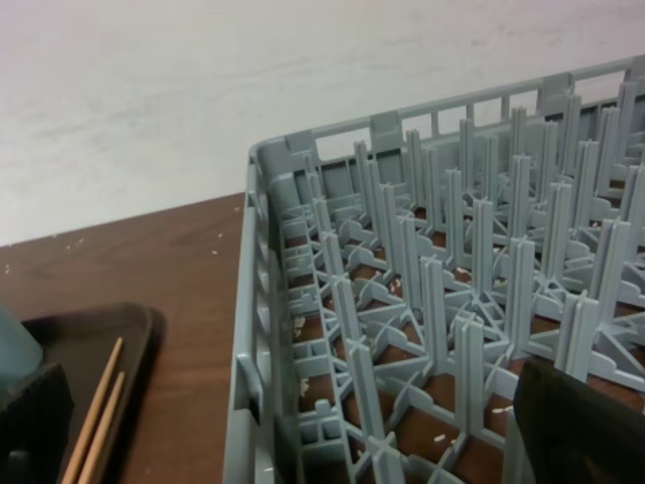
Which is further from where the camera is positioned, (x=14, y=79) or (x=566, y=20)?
(x=566, y=20)

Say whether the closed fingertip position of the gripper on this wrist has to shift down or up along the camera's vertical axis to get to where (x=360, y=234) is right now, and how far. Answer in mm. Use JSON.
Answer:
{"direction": "up", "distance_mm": 42}

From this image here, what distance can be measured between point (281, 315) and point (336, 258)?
57mm

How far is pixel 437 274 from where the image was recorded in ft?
0.829

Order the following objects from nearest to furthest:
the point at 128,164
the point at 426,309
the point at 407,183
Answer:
the point at 426,309 < the point at 407,183 < the point at 128,164

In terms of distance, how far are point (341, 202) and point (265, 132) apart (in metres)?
0.159

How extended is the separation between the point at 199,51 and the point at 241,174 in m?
0.162

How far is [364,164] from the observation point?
0.413 metres

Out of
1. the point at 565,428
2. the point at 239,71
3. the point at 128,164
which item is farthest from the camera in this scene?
the point at 128,164

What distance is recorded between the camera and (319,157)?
48.0 centimetres

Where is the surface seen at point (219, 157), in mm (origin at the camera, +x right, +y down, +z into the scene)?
(-139, -113, 580)

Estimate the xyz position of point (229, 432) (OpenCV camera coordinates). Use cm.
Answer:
(-3.6, 7.4, 16.7)

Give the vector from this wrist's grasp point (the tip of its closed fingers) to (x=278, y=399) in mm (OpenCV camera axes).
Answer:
(-17, 49, 136)

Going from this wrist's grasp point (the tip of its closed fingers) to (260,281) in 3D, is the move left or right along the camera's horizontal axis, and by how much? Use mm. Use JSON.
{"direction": "left", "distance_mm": 33}

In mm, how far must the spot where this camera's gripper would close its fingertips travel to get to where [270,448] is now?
110

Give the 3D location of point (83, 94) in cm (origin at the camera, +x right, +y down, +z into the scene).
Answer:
(-29.8, -18.4, 52.2)

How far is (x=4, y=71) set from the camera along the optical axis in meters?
0.500

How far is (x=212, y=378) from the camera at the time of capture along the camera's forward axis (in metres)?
0.324

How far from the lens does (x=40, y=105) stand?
0.522 m

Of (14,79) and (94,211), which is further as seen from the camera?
(94,211)

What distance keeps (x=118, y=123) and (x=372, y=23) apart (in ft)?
1.114

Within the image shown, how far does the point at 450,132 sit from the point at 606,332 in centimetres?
28.1

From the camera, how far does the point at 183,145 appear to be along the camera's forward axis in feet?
1.858

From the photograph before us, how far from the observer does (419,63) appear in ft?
1.799

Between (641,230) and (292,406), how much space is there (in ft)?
0.930

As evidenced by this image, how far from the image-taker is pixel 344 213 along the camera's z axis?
1.573 feet

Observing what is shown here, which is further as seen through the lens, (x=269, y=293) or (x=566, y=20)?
(x=566, y=20)
